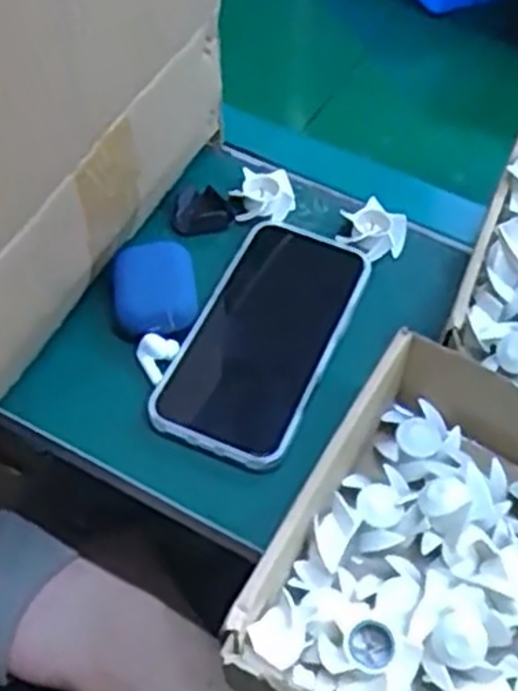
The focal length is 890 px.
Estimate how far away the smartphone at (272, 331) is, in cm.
53.4
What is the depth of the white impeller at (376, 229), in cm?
59.4
